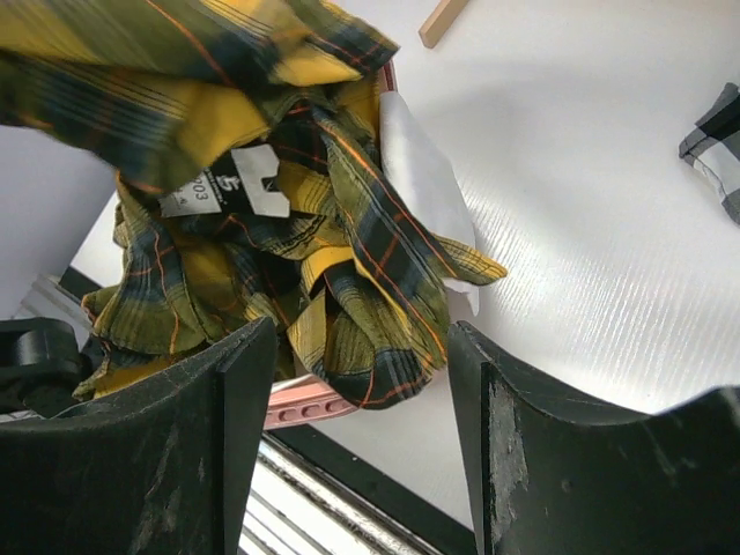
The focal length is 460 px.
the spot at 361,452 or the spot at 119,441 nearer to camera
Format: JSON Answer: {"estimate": "spot at 119,441"}
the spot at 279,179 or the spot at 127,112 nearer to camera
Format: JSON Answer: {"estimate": "spot at 127,112"}
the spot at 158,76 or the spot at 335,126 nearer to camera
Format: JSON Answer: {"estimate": "spot at 158,76"}
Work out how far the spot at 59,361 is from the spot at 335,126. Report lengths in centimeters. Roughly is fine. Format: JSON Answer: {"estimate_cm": 37}
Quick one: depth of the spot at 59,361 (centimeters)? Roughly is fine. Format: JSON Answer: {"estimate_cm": 42}
